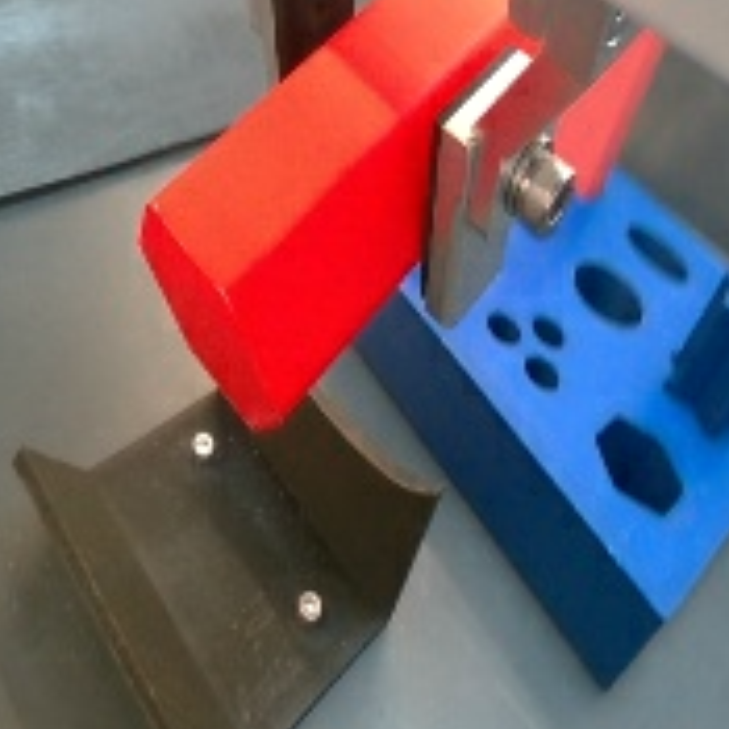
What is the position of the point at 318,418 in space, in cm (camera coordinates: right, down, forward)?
(-1.9, 1.7, 27.2)

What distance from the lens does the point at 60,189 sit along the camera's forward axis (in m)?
0.384

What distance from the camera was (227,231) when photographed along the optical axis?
112 mm

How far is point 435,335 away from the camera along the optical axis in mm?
323

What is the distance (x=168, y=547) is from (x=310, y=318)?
17.7 centimetres

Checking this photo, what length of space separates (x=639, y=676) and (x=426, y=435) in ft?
0.429

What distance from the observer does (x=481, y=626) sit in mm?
300

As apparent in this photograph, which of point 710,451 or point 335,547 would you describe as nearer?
point 335,547

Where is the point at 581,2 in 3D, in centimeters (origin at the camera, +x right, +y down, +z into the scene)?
(3.4, -4.3, 10.2)

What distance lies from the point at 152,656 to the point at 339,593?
0.084m

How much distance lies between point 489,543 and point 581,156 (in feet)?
0.698

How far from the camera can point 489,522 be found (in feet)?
1.077

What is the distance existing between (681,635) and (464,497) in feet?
0.382

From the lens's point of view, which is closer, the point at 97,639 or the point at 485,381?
the point at 97,639

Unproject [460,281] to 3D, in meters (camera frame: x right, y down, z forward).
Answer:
(0.020, -0.013, 0.139)

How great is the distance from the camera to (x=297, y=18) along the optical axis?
147 mm

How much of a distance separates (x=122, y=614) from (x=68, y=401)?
11.0cm

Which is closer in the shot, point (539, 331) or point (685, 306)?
point (539, 331)

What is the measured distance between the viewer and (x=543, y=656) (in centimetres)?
30.0

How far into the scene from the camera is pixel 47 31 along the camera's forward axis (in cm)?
37.7

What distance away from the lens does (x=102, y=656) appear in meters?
0.250

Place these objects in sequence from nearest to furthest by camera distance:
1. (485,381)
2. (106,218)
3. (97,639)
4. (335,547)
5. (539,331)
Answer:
1. (97,639)
2. (335,547)
3. (485,381)
4. (539,331)
5. (106,218)

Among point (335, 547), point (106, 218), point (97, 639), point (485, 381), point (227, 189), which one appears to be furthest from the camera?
point (106, 218)
